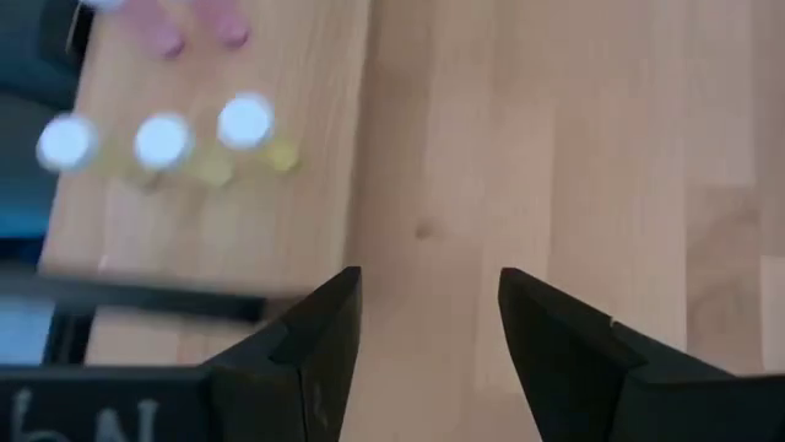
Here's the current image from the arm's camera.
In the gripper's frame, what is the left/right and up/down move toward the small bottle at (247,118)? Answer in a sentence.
The sideways and vertical offset from the gripper's axis to the small bottle at (247,118) is 8.4 centimeters to the left and 3.3 centimeters up.

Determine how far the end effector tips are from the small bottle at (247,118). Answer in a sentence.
Right now, the small bottle at (247,118) is 13.8 centimeters from the gripper tips.

